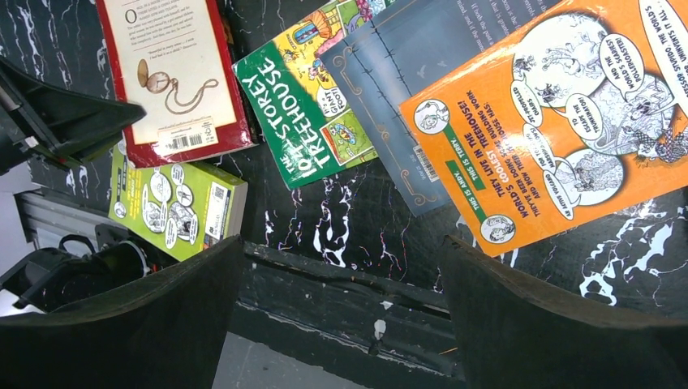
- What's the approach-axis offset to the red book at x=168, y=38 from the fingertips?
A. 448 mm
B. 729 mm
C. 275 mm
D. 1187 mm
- C
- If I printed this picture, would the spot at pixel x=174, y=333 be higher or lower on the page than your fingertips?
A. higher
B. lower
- B
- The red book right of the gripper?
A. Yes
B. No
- B
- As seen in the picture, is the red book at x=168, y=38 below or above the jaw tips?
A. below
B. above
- B
